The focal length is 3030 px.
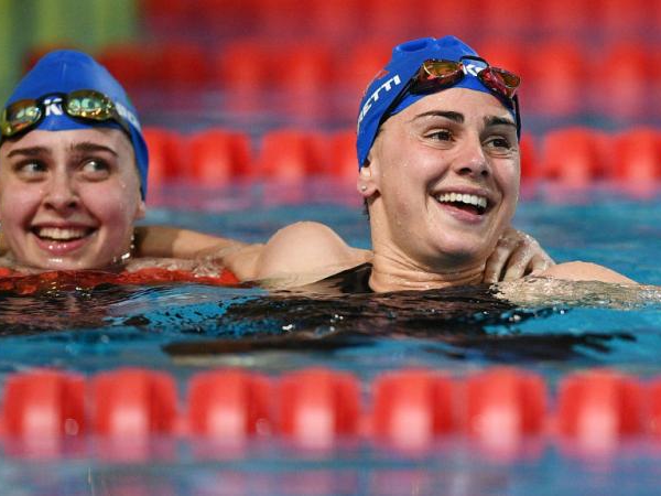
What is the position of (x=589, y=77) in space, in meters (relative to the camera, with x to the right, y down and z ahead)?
(1.81, -1.19, 21.19)

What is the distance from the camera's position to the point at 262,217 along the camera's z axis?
535 inches

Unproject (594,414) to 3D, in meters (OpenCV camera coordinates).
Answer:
(0.65, 0.41, 7.51)

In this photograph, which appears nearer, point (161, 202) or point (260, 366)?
point (260, 366)

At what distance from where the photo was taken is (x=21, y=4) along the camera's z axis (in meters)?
23.0

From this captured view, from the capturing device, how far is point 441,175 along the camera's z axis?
8.46m

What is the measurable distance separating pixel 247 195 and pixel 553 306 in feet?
21.9

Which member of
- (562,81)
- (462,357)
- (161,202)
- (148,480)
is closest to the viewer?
(148,480)

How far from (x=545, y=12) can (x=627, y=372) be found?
17.2 meters

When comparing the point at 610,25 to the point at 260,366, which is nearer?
the point at 260,366

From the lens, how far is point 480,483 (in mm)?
6597

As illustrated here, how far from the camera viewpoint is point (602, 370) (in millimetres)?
8007

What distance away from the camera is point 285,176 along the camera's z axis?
52.0ft

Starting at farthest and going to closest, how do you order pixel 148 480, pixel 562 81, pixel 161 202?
1. pixel 562 81
2. pixel 161 202
3. pixel 148 480

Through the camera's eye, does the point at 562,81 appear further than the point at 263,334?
Yes

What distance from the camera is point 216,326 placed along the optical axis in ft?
28.1

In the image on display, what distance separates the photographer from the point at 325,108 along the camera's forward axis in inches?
773

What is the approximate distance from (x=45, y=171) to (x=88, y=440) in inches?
96.6

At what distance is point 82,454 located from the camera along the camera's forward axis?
7.21 m

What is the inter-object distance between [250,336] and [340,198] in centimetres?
626

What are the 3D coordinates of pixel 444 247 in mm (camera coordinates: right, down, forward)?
(322, -2, 8558)

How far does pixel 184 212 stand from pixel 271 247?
4409 millimetres

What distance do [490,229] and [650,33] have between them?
15429 millimetres
